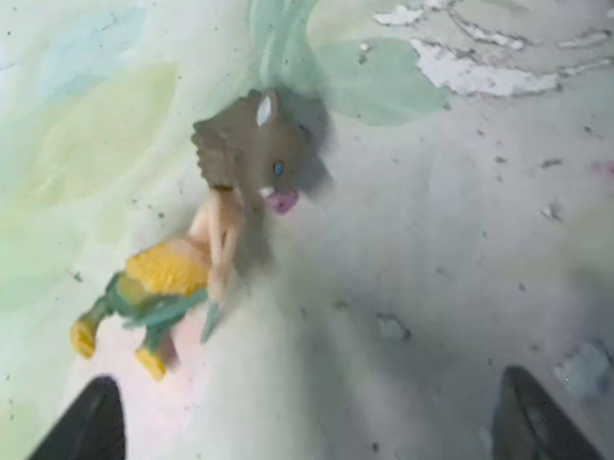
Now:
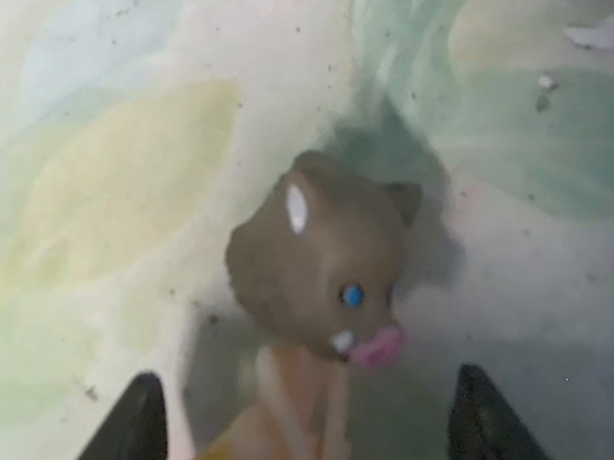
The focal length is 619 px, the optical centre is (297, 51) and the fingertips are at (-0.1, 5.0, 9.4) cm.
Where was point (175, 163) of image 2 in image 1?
[138, 117]
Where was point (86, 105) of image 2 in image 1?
[80, 86]
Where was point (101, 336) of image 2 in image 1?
[86, 236]
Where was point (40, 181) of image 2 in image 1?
[48, 138]
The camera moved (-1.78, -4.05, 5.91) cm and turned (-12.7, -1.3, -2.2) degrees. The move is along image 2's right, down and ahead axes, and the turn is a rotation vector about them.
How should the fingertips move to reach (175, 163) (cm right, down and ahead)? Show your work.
Same point in image 1: (138, 117)
Lens distortion: small
With the camera's turn undone = (138, 117) rotated by (12.7, 1.3, 2.2) degrees = (153, -27)
Shift in y = -27 - 163 = -190 px
Pixels from centre = -27 - 51 = -78 px
Depth = (focal length × move down - pixels from centre × move ahead) / shift = (619 × (-4.05) - (-78) × 5.91) / (-190) = (-2506.95 - (-460.98)) / (-190) = -2045.97 / (-190) = 10.8 cm
Right of the camera ≈ -2.1 cm
Down from the camera ≈ 1.8 cm
From the fingertips = (right, down, depth) - fingertips = (-2.1, 1.8, 10.8) - (-0.1, 5.0, 9.4) = (-2.0, -3.2, 1.4) cm
If I closed now, would that point be between the fingertips? no
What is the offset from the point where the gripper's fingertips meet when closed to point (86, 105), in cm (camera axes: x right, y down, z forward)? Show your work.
Same point in image 1: (80, 86)
Lens distortion: small
With the camera's turn undone = (80, 86) rotated by (12.7, 1.3, 2.2) degrees = (94, -60)
Shift in y = -60 - 105 = -165 px
Pixels from centre = -60 - 51 = -111 px
Depth = (focal length × move down - pixels from centre × move ahead) / shift = (619 × (-4.05) - (-111) × 5.91) / (-165) = (-2506.95 - (-656.01)) / (-165) = -1850.94 / (-165) = 11.2 cm
Right of the camera = (x - centre x) × depth / focal length = (86 - 297) × 11.2 / 619 = -3.8 cm
Down from the camera = (y - centre y) × depth / focal length = (105 - 51) × 11.2 / 619 = 1.0 cm
From the fingertips = (right, down, depth) - fingertips = (-3.8, 1.0, 11.2) - (-0.1, 5.0, 9.4) = (-3.7, -4.0, 1.8) cm
If I closed now, would that point be between the fingertips? no
